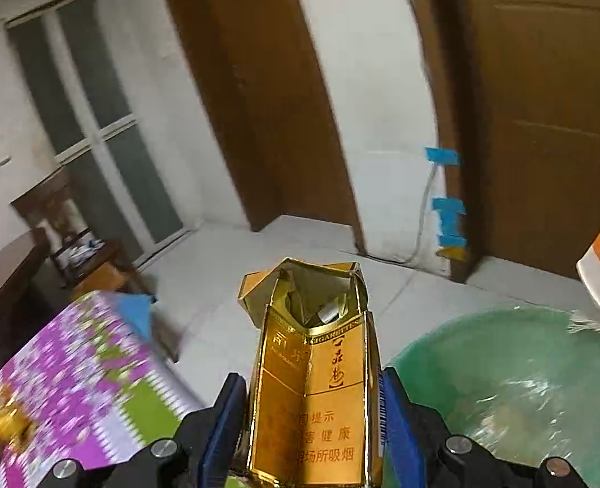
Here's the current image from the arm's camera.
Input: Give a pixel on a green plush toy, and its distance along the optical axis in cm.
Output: No green plush toy in view
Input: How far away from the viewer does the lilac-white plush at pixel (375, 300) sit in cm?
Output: Lilac-white plush not visible
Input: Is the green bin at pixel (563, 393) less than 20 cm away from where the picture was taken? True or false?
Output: False
